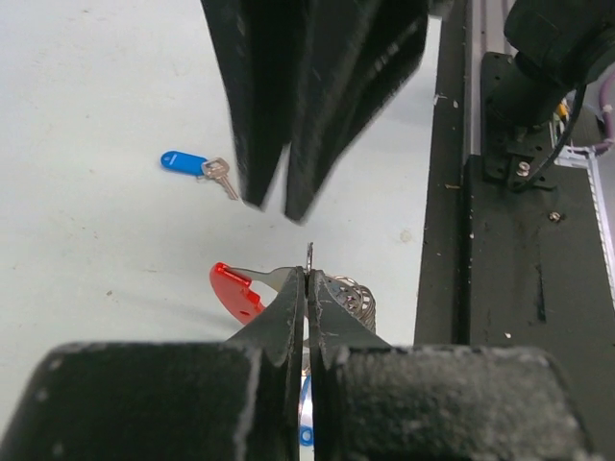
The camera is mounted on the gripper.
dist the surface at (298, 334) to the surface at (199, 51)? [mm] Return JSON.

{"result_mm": 462}

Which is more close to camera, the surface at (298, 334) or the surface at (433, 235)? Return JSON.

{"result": "surface at (298, 334)"}

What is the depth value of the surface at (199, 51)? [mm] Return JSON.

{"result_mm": 454}

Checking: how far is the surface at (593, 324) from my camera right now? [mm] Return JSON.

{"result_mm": 302}

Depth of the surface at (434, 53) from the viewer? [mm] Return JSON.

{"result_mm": 479}

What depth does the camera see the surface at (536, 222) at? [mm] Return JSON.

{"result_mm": 348}

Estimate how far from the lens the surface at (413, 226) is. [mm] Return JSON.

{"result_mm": 346}

